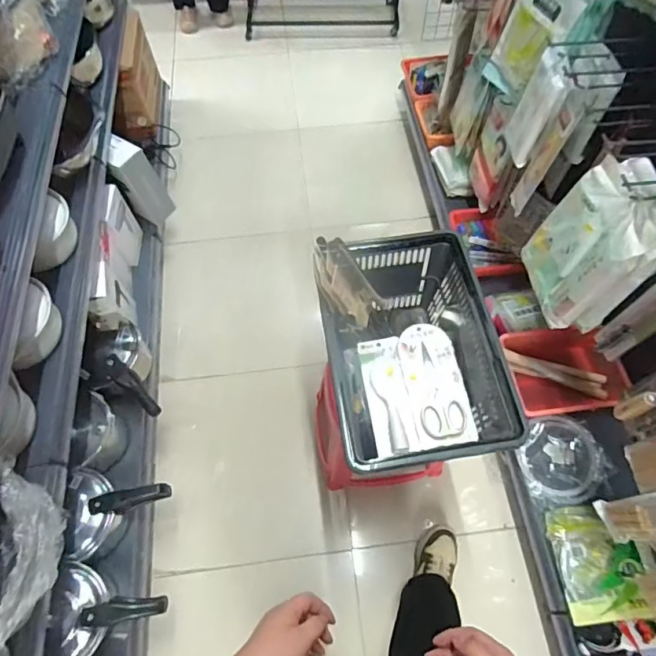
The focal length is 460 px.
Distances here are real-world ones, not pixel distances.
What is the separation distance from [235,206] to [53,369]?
1.657m

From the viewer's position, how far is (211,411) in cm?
159.0

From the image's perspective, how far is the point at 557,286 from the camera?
1.023m

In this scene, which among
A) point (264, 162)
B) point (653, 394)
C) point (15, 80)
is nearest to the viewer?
point (653, 394)

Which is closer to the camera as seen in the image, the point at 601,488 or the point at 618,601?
the point at 618,601

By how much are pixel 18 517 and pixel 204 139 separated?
1.998 meters

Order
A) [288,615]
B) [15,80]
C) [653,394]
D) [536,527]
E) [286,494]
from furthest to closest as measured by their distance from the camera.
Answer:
[286,494]
[536,527]
[15,80]
[653,394]
[288,615]

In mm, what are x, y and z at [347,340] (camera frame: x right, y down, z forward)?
(47, 31, 1100)

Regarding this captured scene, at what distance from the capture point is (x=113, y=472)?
1262 millimetres

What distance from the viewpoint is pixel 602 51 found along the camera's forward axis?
0.998 meters

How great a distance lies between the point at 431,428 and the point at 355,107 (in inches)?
86.23

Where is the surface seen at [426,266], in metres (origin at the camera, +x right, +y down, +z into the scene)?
(0.222, -0.138, 1.036)

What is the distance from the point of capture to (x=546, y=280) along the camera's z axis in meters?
1.054

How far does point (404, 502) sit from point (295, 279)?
83.1 centimetres

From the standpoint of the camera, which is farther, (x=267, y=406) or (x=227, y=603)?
(x=267, y=406)

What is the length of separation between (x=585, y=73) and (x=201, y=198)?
192.1 cm

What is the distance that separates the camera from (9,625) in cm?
72.8

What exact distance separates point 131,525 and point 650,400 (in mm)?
1216

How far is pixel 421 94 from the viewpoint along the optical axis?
179.6 centimetres

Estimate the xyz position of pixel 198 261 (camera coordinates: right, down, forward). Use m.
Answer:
(-0.497, -0.253, 1.784)

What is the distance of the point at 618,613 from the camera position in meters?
1.050

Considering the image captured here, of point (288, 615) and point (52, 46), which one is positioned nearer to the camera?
point (288, 615)

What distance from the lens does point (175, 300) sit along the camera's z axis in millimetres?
1804
